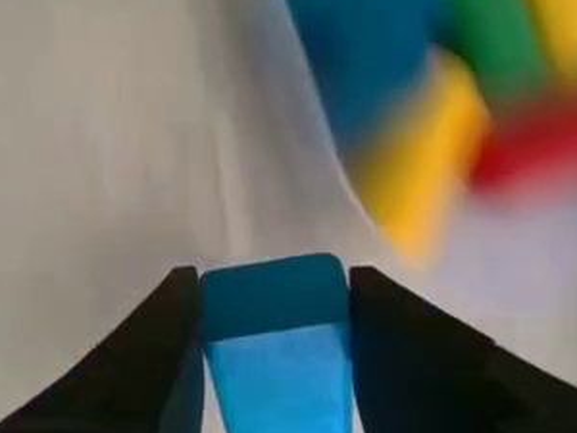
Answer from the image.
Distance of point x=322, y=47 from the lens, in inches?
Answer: 8.0 in
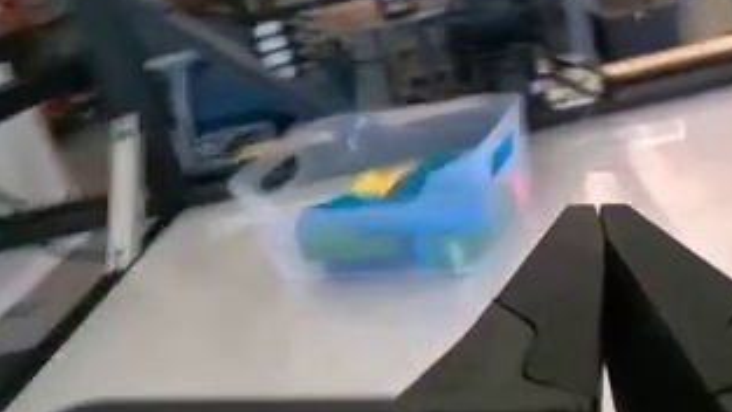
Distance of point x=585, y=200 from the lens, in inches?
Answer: 21.6 in
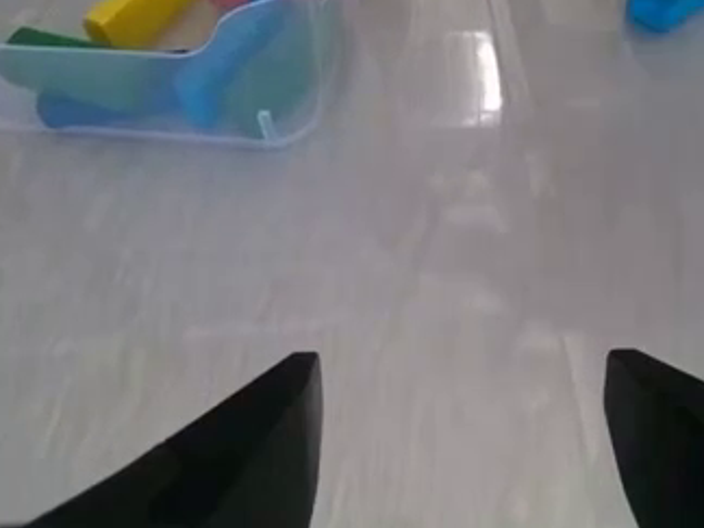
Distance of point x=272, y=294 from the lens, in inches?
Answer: 11.3 in
